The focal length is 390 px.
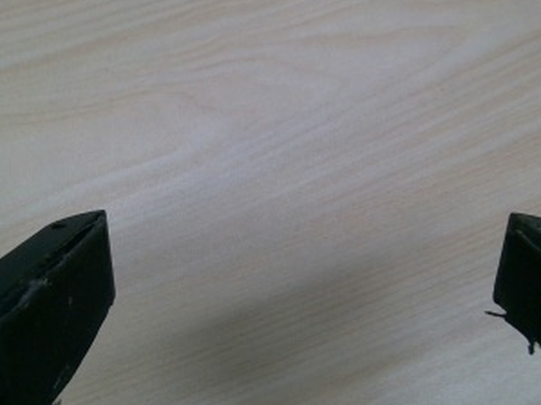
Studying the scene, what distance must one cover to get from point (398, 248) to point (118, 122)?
118 mm

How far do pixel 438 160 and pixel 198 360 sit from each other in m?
0.11

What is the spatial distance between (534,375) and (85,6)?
225 mm

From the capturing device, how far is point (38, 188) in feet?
0.48

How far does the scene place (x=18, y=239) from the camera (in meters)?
0.14

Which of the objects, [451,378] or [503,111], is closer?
[451,378]

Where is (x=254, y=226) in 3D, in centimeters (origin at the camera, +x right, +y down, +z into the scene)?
(-0.6, 0.9, 14.3)

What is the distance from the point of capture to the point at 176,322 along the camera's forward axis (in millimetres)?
134

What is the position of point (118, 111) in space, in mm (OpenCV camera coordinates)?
(-61, -36, 156)

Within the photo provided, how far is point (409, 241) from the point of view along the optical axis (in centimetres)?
14.2

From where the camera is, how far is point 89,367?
0.13 metres

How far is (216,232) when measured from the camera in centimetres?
14.3

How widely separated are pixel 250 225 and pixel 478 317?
8.6 cm

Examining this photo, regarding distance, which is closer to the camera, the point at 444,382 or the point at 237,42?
the point at 444,382

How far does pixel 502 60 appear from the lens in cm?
16.2

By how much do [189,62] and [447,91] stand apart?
0.347 ft

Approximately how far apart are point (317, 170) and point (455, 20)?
0.09 meters

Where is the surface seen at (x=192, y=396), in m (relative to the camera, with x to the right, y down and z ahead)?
(-0.026, 0.064, 0.128)

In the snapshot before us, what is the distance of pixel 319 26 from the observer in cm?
16.7

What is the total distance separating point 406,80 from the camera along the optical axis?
160mm

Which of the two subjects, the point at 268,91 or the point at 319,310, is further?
the point at 268,91
